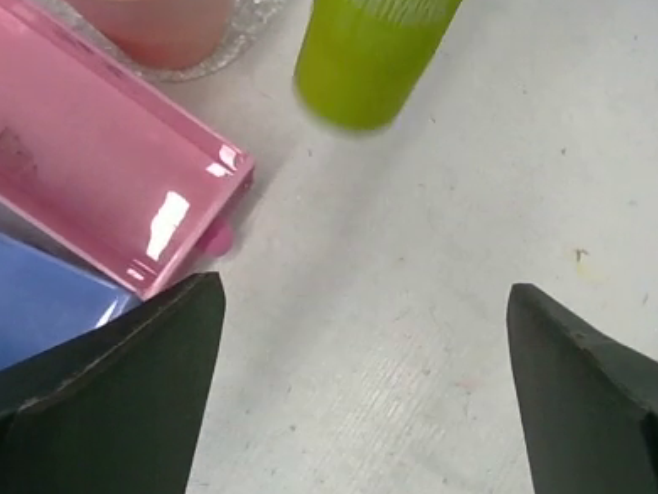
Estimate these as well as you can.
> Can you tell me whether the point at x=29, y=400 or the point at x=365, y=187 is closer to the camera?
Pretty sure it's the point at x=29, y=400.
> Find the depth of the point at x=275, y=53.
Depth: 36.0 centimeters.
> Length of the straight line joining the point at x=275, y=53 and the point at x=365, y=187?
I'd say 8.8 centimeters.
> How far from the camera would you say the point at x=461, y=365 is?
The depth is 36.7 centimeters.
